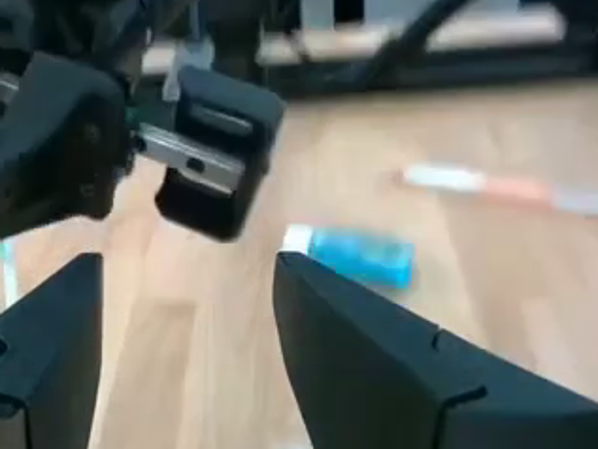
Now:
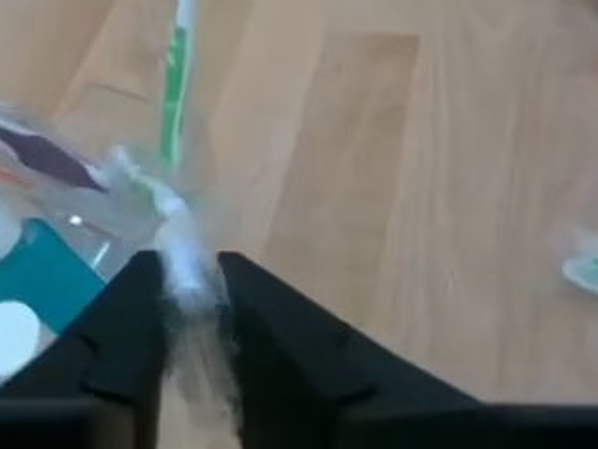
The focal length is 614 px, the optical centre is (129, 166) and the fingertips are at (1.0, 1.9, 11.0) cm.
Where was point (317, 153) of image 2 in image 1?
[127, 396]
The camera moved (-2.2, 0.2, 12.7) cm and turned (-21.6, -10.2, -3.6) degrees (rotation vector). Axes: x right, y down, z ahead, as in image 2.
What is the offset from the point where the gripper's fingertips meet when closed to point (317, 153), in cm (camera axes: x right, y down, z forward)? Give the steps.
Match in image 1: (127, 396)
Lens distortion: small
Corrected for the turn = (127, 396) rotated by (21.6, 10.2, 3.6) degrees = (228, 158)
Parallax in x = 228 - 317 = -89 px
Pixels from centre = 228 - 129 = 99 px
Depth = (focal length · move right - pixels from centre · move ahead) / parallax = (614 · (-2.2) - 99 · 12.7) / (-89) = (-1350.8 - 1257.3) / (-89) = -2608.1 / (-89) = 29.3 cm
Right of the camera = (x - centre x) · depth / focal length = (317 - 129) · 29.3 / 614 = 9.0 cm
Down from the camera = (y - centre y) · depth / focal length = (153 - 166) · 29.3 / 614 = -0.6 cm
Offset = (right, down, depth) - fingertips = (9.0, -0.6, 29.3) - (1.0, 1.9, 11.0) = (8.0, -2.5, 18.3) cm
If I closed now, would that point be between the fingertips? no
